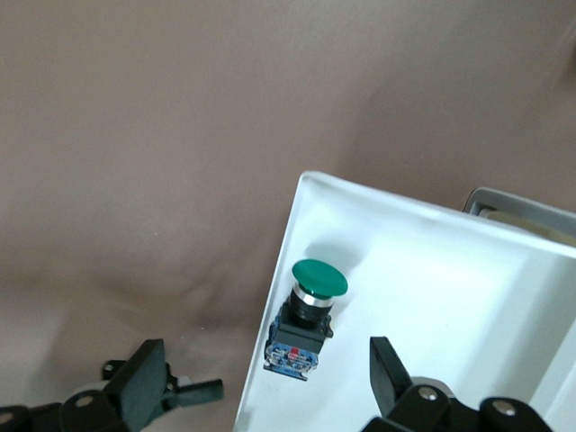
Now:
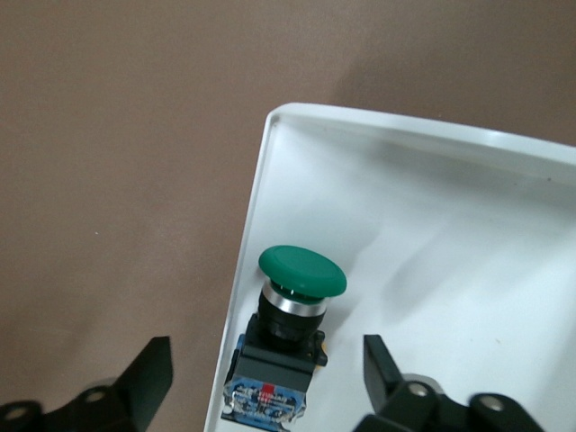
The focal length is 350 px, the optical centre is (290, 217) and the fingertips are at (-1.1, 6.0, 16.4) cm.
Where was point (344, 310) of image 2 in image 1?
[344, 301]
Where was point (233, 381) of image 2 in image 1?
[272, 345]
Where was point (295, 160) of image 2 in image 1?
[318, 205]
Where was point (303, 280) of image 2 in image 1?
[320, 284]
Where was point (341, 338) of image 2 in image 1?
[342, 320]
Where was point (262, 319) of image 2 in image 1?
[292, 307]
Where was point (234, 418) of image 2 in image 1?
[271, 369]
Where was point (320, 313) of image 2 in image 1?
[330, 305]
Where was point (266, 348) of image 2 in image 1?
[294, 325]
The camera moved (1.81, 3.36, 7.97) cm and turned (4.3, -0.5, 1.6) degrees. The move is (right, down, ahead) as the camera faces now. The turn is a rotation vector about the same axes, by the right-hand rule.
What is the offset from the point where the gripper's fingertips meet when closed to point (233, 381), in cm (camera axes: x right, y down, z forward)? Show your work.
In image 1: (272, 345)
Lens distortion: small
With the camera's turn undone = (272, 345) rotated by (-4.3, 0.5, -1.6) degrees = (279, 376)
Parallax in x = 279 - 233 = 46 px
Pixels from centre = 279 - 290 = -11 px
Depth = (focal length × move right - pixels from centre × move ahead) / parallax = (350 × 1.81 - (-11) × 7.97) / 46 = (633.5 - (-87.67)) / 46 = 721.17 / 46 = 15.7 cm
Right of the camera = (x - centre x) × depth / focal length = (233 - 290) × 15.7 / 350 = -2.6 cm
Down from the camera = (y - centre y) × depth / focal length = (381 - 217) × 15.7 / 350 = 7.4 cm
Offset = (right, down, depth) - fingertips = (-2.6, 7.4, 15.7) - (-1.1, 6.0, 16.4) = (-1.5, 1.4, -0.7) cm
Between the fingers? maybe
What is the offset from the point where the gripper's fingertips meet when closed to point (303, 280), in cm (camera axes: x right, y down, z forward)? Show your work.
In image 1: (320, 284)
Lens distortion: small
With the camera's turn undone = (320, 284) rotated by (-4.3, 0.5, -1.6) degrees = (326, 311)
Parallax in y = 311 - 280 = 31 px
Pixels from centre = 311 - 217 = 94 px
Depth = (focal length × move down - pixels from centre × move ahead) / parallax = (350 × 3.36 - 94 × 7.97) / 31 = (1176 - 749.18) / 31 = 426.82 / 31 = 13.8 cm
Right of the camera = (x - centre x) × depth / focal length = (303 - 290) × 13.8 / 350 = 0.5 cm
Down from the camera = (y - centre y) × depth / focal length = (280 - 217) × 13.8 / 350 = 2.5 cm
Offset = (right, down, depth) - fingertips = (0.5, 2.5, 13.8) - (-1.1, 6.0, 16.4) = (1.6, -3.5, -2.6) cm
Between the fingers? no
